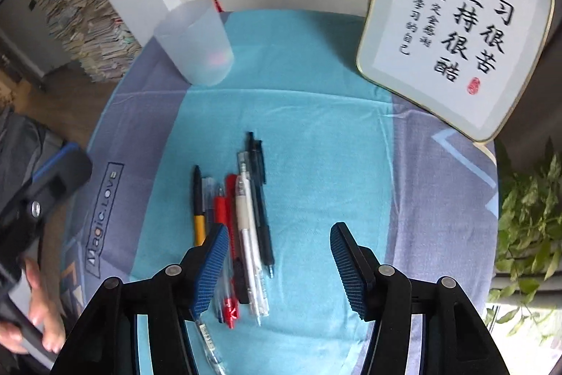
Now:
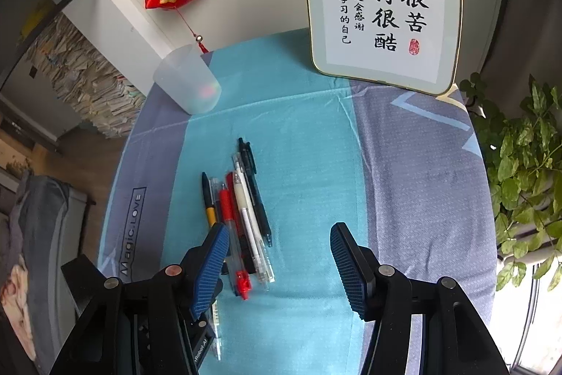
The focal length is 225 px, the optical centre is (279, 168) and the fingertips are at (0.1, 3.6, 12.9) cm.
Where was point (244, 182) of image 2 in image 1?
[249, 193]
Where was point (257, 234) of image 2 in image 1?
[257, 262]
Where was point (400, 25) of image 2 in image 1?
[469, 58]
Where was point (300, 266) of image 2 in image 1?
[301, 304]
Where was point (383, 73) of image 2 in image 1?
[432, 100]
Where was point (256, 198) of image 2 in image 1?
[261, 217]
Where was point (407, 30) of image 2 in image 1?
[474, 66]
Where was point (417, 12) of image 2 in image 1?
[491, 53]
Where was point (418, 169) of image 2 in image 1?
[443, 219]
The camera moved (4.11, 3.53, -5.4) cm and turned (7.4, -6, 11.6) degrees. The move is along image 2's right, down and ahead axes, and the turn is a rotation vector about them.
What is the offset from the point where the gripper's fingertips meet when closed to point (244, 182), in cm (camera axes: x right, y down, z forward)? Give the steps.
Match in image 1: (249, 193)
Lens distortion: small
Without the rotation = (249, 193) rotated by (-7.4, 6, -11.6) degrees = (281, 226)
Shift in y = 226 - 182 = 44 px
Pixels from centre = 226 - 168 = 58 px
Depth = (focal length * move down - pixels from centre * move ahead) / shift = (225 * 3.53 - 58 * (-5.4)) / 44 = (794.25 - (-313.2)) / 44 = 1107.45 / 44 = 25.2 cm
Right of the camera = (x - centre x) * depth / focal length = (244 - 279) * 25.2 / 225 = -3.9 cm
Down from the camera = (y - centre y) * depth / focal length = (182 - 168) * 25.2 / 225 = 1.6 cm
From the fingertips = (right, down, depth) - fingertips = (-3.9, 1.6, 25.2) - (0.1, 3.6, 12.9) = (-4.0, -2.0, 12.3) cm
Would the fingertips close on that exact spot? no
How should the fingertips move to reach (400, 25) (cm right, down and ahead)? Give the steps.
Match in image 1: (469, 58)
Lens distortion: too large to triangulate
Depth ≈ 19.2 cm
Right of the camera ≈ 14.1 cm
Down from the camera ≈ -16.6 cm
From the fingertips = (right, down, depth) - fingertips = (14.1, -16.6, 19.2) - (0.1, 3.6, 12.9) = (14.0, -20.2, 6.3) cm
Would the fingertips close on that exact spot? no
